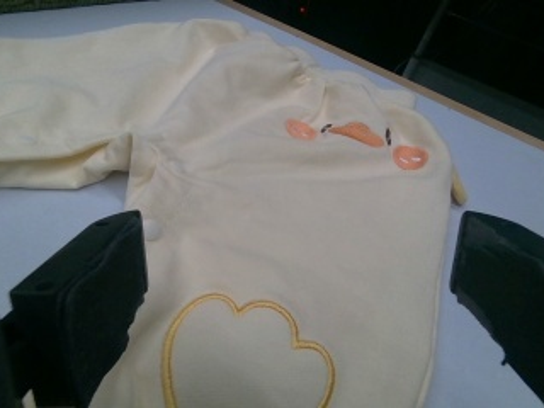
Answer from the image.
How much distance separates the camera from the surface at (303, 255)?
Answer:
19.4 cm
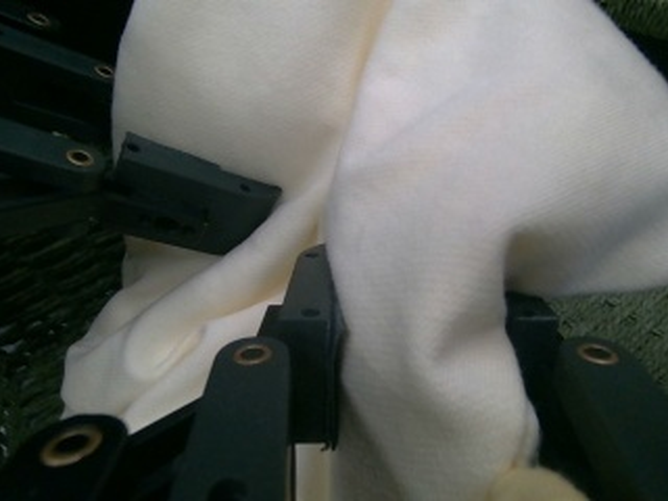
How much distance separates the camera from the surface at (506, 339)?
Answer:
7.0 cm
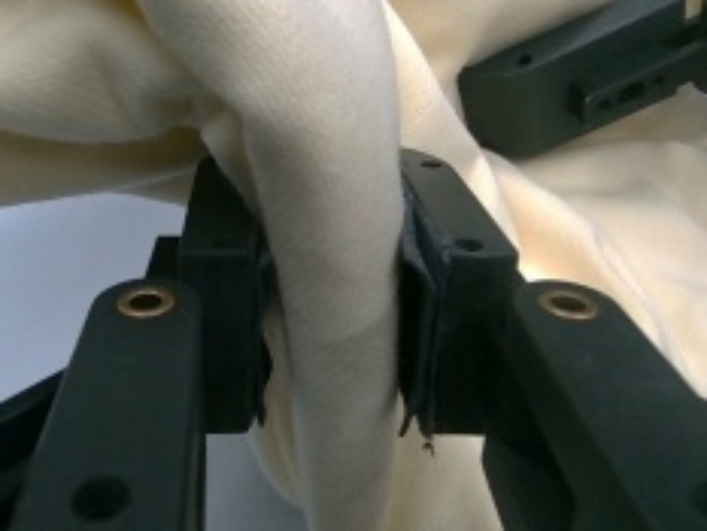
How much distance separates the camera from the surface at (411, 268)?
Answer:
8.6 cm
